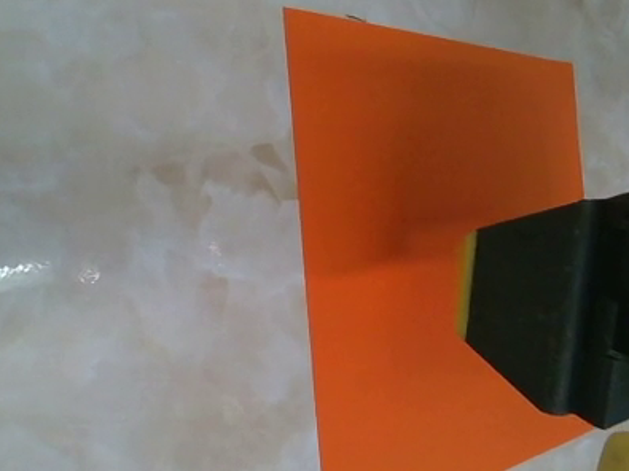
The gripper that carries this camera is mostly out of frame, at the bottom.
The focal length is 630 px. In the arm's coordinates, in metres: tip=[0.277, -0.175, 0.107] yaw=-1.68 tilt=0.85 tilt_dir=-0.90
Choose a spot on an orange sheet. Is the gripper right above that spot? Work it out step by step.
Orange sheet: at (430, 139)
Spot straight below the gripper: (65, 387)
Gap right in the picture ≈ 0.146 m
Gap up in the picture ≈ 0.089 m
Picture right, in the arm's axes = (cos(yaw), sin(yaw)) = (cos(-1.68), sin(-1.68)) = (-0.109, -0.994)
Picture up, in the arm's axes = (-sin(yaw), cos(yaw)) = (0.994, -0.109)
Move = gap right × picture right + gap up × picture up = 0.146 × (-0.109, -0.994) + 0.089 × (0.994, -0.109) = (0.073, -0.155) m
Target = tip + move = (0.277, -0.175) + (0.073, -0.155) = (0.350, -0.330) m
Distance to move = √(0.073² + (-0.155)²) = 0.171 m
Lined up (within 0.02 m)? 0.171 ≥ 0.02, so no
